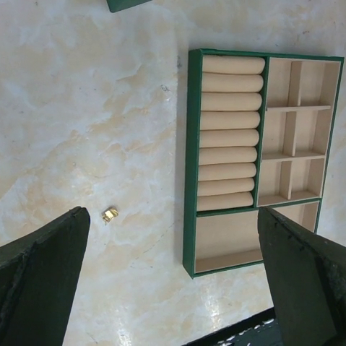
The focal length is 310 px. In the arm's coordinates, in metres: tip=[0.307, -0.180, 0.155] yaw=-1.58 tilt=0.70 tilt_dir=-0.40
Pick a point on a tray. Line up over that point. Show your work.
Tray: pixel (191, 159)
Where the gripper would land: (123, 160)
Error right in the picture: about 0.061 m
Error up in the picture: about 0.000 m
Picture right, in the arm's axes = (cos(yaw), sin(yaw)) = (cos(-1.58), sin(-1.58)) = (-0.009, -1.000)
Picture up, in the arm's axes = (-sin(yaw), cos(yaw)) = (1.000, -0.009)
Move = error right * picture right + error up * picture up = 0.061 * (-0.009, -1.000) + 0.000 * (1.000, -0.009) = (-0.001, -0.061) m
New position = tip + move = (0.307, -0.180) + (-0.001, -0.061) = (0.306, -0.241) m
Length of the move = sqrt((-0.001)^2 + (-0.061)^2) = 0.061 m
Lined up before the move (within 0.02 m)? 0.061 >= 0.02, so no
